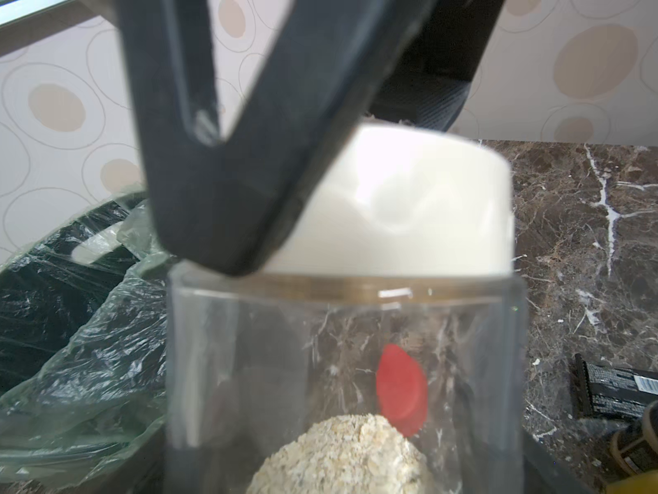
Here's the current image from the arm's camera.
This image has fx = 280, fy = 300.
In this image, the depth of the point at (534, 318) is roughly 316 mm.
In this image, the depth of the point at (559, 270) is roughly 341 mm.
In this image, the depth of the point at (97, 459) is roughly 193 mm.
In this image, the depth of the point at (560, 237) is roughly 369 mm.
